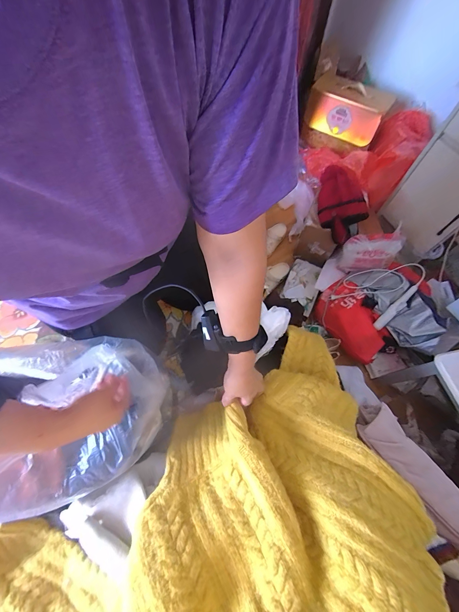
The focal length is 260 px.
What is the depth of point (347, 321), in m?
1.110
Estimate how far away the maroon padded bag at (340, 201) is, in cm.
119.4
